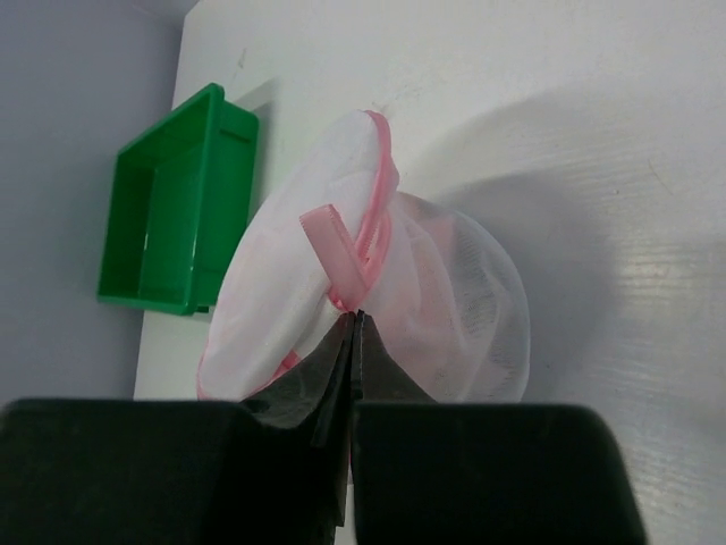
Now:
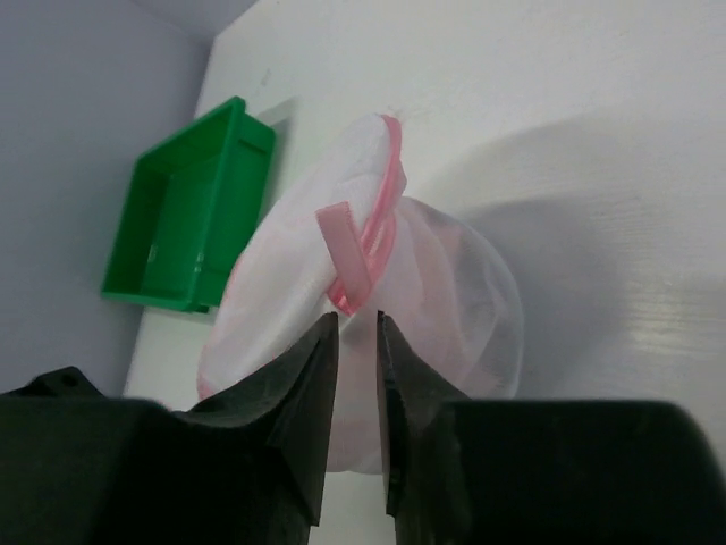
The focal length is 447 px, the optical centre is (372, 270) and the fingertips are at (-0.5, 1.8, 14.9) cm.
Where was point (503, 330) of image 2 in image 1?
[508, 320]
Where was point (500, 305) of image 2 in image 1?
[501, 294]
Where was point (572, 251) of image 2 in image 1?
[573, 226]
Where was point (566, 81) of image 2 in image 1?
[563, 46]
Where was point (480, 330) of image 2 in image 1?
[483, 323]
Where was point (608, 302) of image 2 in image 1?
[613, 279]
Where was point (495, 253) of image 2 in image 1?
[491, 240]
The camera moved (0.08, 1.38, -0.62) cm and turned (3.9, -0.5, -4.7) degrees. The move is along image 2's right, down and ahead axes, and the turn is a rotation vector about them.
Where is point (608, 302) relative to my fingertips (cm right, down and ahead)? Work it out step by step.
Match in image 1: (613, 279)
Lens distortion: small
Without the rotation = (613, 279) rotated by (-3.9, 0.5, 4.7) degrees = (617, 330)
Shift in y = 330 − 302 = 28 px
Pixels from centre = 330 − 270 = 60 px
Depth = (focal length × move down − pixels from centre × move ahead) ÷ shift = (447 × 1.38 − 60 × (-0.62)) ÷ 28 = (616.86 − (-37.2)) ÷ 28 = 654.06 ÷ 28 = 23.4 cm
Right of the camera = (x − centre x) × depth ÷ focal length = (608 − 372) × 23.4 ÷ 447 = 12.4 cm
Down from the camera = (y − centre y) × depth ÷ focal length = (302 − 270) × 23.4 ÷ 447 = 1.7 cm
From the fingertips = (right, down, depth) − fingertips = (12.4, 1.7, 23.4) − (-0.5, 1.8, 14.9) = (12.9, -0.1, 8.5) cm
Between the fingers? no
